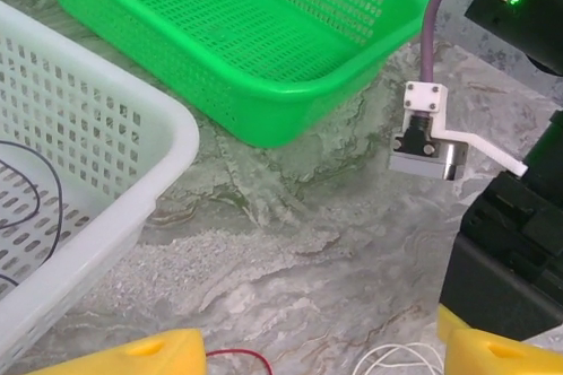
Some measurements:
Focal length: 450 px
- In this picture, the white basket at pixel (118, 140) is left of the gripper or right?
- Left
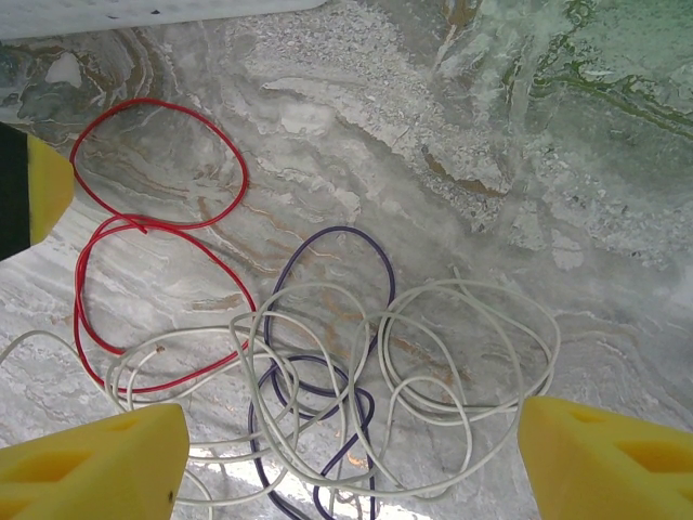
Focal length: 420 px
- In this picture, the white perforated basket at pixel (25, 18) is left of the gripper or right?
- Left
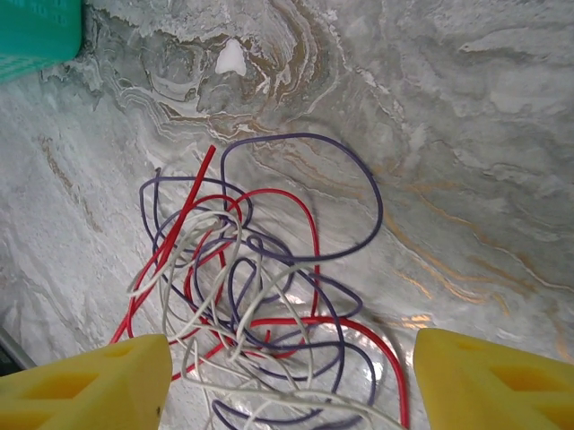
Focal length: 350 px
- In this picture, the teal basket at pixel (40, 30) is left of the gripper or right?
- Left
